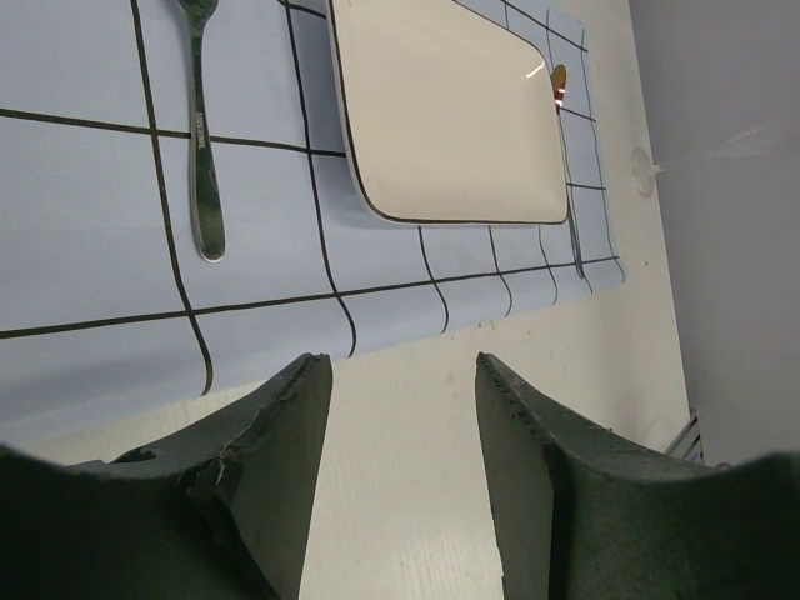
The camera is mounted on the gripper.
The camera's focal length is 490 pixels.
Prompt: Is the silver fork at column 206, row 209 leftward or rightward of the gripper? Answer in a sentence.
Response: To reach the silver fork at column 206, row 209, the hand has to go left.

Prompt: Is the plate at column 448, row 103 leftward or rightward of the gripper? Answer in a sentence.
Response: To reach the plate at column 448, row 103, the hand has to go right.

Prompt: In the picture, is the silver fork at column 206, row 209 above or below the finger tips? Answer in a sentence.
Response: In the picture, the silver fork at column 206, row 209 is above the finger tips.

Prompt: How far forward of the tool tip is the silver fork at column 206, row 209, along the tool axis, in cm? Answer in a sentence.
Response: Measured along the approach axis, the fingertips are short of the silver fork at column 206, row 209 by 9.4 centimeters.

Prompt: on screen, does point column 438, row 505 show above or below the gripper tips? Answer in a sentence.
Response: In the shot, point column 438, row 505 is below the gripper tips.

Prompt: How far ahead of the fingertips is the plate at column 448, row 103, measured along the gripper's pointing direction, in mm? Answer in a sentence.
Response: In the pointing direction, the distance still to close between the jaws and the plate at column 448, row 103 is 253 millimeters.

